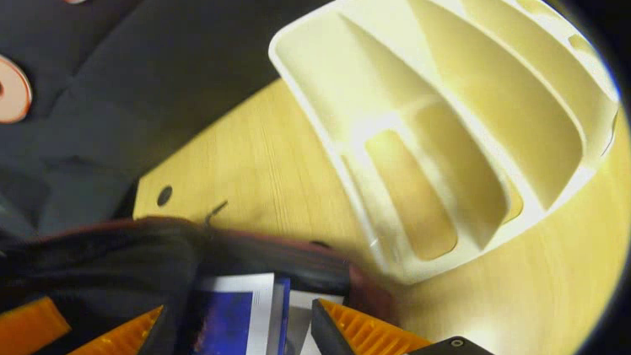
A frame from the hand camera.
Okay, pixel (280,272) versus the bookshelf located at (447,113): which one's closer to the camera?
pixel (280,272)
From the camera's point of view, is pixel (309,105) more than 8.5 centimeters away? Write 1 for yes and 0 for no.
1
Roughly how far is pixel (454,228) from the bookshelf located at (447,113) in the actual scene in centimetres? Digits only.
14.9
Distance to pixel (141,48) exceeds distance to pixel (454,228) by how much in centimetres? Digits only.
6.8
